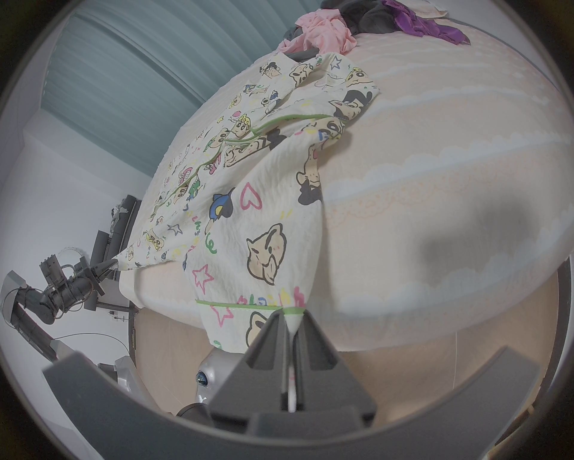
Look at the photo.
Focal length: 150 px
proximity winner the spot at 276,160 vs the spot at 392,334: spot at 392,334
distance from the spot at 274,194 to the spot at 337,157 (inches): 2.3
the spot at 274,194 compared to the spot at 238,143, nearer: spot at 274,194
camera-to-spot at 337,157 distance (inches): 4.3
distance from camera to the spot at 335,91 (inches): 4.9
